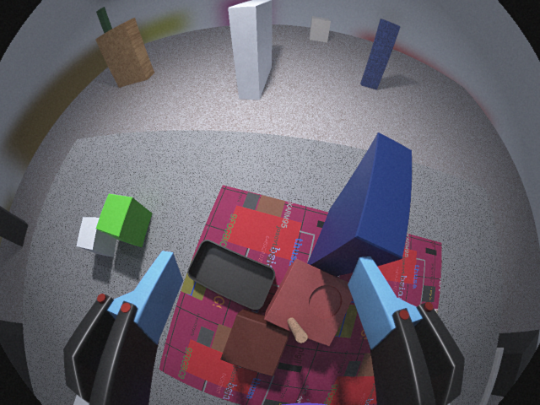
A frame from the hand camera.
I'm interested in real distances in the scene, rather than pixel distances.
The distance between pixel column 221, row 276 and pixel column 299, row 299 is 0.101 m.
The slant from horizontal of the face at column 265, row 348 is 0 degrees.
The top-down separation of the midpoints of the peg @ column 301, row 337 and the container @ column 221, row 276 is 0.074 m.
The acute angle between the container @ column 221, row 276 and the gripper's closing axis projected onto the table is 21 degrees.
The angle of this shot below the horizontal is 65 degrees.
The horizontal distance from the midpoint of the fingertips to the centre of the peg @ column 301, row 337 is 0.041 m.
